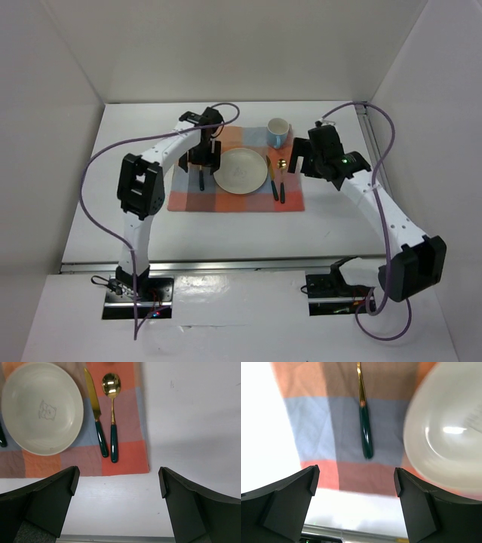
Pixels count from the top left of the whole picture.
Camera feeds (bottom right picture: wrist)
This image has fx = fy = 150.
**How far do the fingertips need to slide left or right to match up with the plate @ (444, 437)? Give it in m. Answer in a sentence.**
In the left-right direction, the plate @ (444, 437) is displaced from the claw by 0.110 m to the right.

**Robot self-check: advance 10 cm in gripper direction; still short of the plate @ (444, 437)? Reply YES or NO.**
NO

